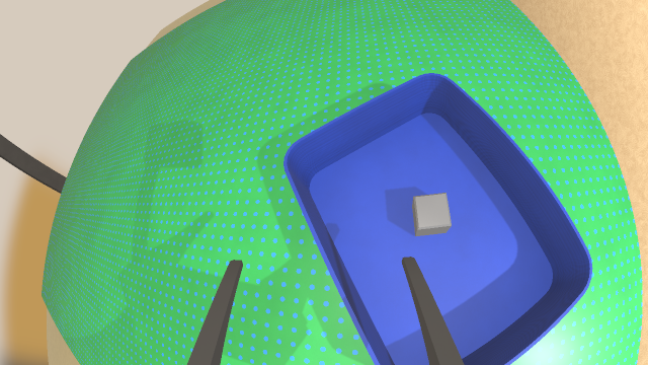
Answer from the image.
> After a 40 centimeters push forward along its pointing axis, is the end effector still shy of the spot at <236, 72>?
No
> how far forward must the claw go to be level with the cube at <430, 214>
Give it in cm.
The cube at <430, 214>: 3.9 centimeters.
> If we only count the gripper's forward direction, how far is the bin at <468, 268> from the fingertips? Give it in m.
Around 0.015 meters forward.
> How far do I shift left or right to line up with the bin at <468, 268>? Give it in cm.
Approximately 10.7 centimeters right.
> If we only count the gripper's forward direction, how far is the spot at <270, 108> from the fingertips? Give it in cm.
Something like 20.9 centimeters.
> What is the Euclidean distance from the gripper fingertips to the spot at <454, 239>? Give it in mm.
108 millimeters from the fingertips.
